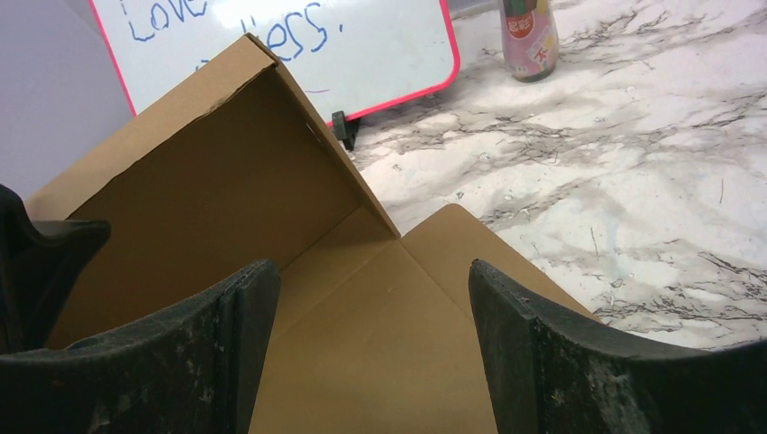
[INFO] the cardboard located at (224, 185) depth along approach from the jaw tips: 12.0cm.
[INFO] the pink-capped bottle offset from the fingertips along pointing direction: 26.1cm.
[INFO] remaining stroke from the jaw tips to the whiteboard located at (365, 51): 30.5cm.
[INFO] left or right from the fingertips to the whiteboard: Left.
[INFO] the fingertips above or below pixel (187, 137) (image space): Below.
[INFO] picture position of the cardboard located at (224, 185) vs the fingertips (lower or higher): Higher.
